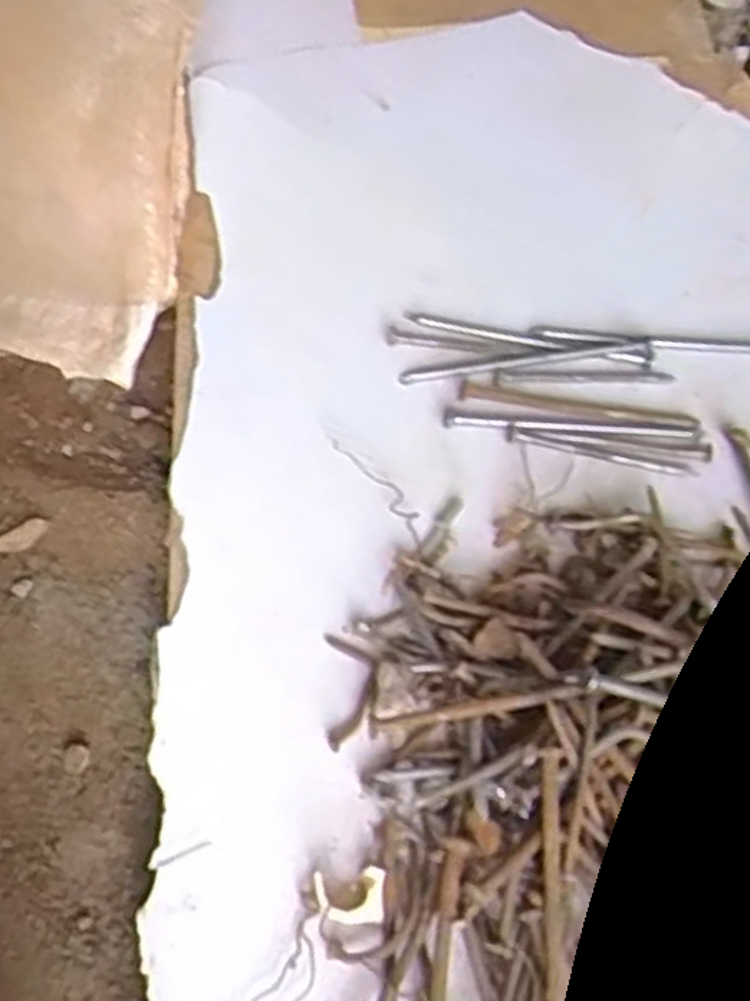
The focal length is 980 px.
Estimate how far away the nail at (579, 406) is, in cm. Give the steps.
Opposite edges: (459, 389), (698, 423)
Real span ~ 9.7 cm
Span in pixels = sqrt((698 - 459)**2 + (423 - 389)**2) = 241 px
Depth = focal length * real span / span in pixels = 980 * 9.7 / 241 = 39.4 cm
